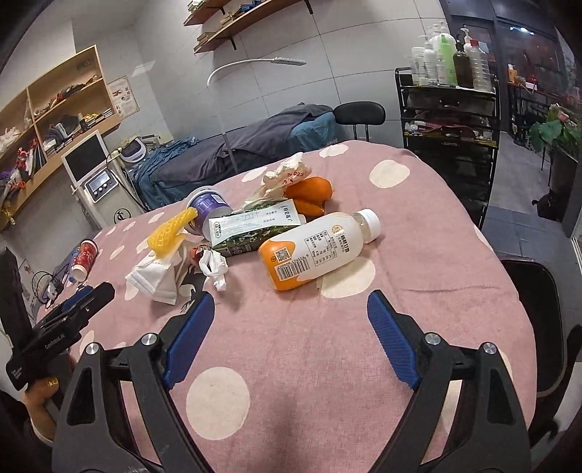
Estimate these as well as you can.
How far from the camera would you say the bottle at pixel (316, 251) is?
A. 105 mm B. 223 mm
B
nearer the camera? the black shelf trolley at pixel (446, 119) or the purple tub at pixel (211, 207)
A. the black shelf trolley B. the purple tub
B
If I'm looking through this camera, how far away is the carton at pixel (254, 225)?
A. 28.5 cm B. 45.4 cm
A
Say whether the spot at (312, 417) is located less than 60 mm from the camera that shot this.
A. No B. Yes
A
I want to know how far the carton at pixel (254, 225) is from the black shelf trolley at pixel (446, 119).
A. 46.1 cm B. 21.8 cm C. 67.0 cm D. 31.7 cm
C
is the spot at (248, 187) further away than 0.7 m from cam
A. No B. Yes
A
